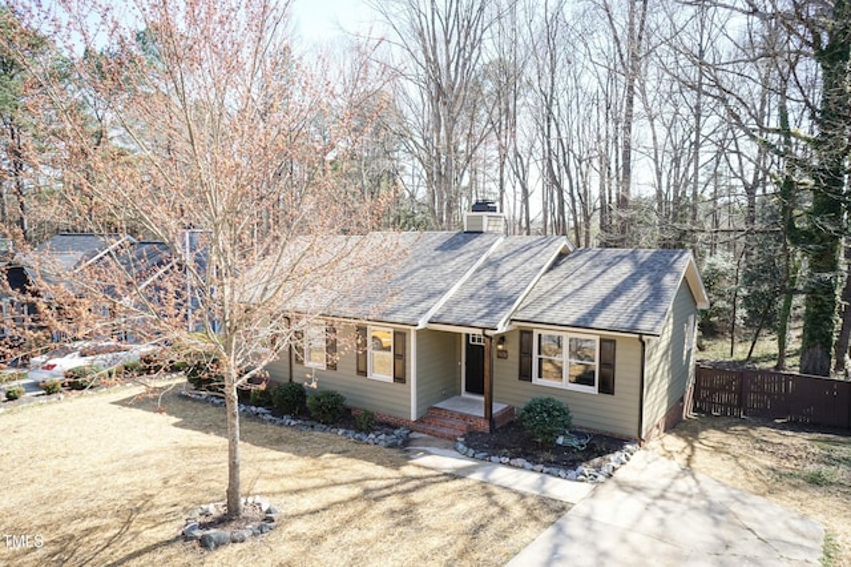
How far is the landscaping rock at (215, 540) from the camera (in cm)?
700.4
